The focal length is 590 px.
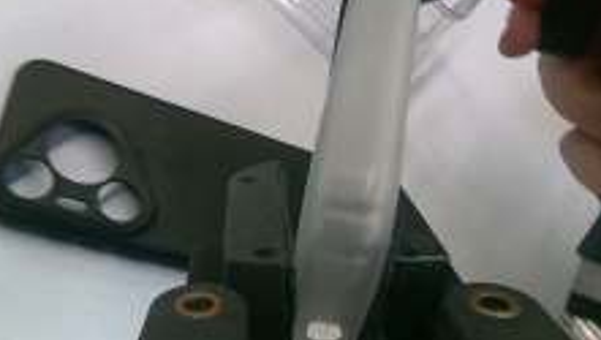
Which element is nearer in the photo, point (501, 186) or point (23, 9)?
point (23, 9)

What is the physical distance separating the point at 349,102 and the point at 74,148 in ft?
0.608

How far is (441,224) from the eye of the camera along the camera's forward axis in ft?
1.128

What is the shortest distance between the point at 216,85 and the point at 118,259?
11.1 centimetres

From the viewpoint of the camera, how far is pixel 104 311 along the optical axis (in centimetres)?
21.8

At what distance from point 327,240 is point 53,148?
0.623 ft

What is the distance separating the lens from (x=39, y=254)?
8.49 inches

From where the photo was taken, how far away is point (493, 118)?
0.421m

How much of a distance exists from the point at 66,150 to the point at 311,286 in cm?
18.7

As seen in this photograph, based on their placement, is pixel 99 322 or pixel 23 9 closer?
pixel 99 322

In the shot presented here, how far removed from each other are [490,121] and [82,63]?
10.75 inches

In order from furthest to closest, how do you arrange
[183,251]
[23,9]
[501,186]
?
[501,186] → [23,9] → [183,251]

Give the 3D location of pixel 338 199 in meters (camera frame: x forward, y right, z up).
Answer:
(0.076, 0.005, -0.004)

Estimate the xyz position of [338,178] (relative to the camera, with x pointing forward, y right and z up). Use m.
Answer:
(0.077, 0.005, -0.001)

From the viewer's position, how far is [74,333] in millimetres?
209

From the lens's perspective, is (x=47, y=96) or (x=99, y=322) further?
(x=47, y=96)

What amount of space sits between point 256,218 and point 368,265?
0.022 meters

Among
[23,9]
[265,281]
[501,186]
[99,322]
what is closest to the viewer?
[265,281]

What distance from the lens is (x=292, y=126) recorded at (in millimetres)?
318

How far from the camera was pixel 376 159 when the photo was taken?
0.078 m

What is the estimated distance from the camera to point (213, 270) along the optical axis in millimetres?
90

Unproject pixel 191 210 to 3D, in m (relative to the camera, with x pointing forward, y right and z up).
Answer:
(0.249, -0.047, -0.018)

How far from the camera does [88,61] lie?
269 millimetres
